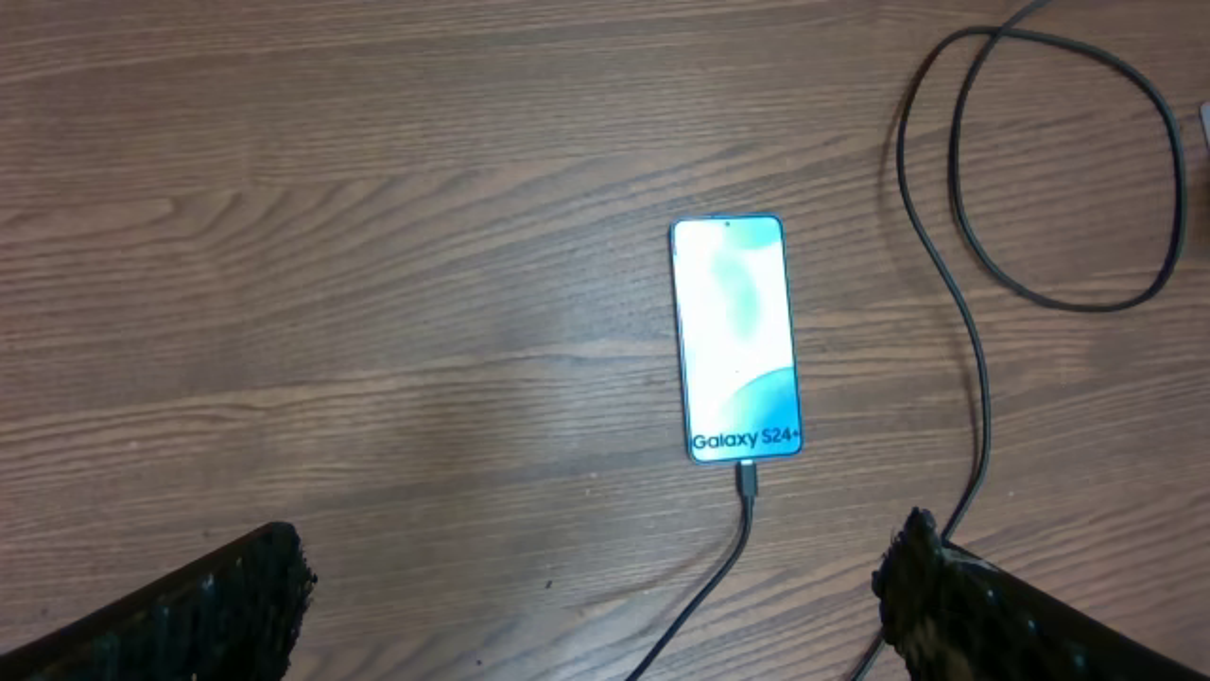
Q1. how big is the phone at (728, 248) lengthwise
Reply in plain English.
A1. About 15.7 cm, I think.

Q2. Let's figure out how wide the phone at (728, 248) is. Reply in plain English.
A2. Around 7.4 cm across.

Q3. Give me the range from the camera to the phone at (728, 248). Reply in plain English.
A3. Approximately 40.2 cm.

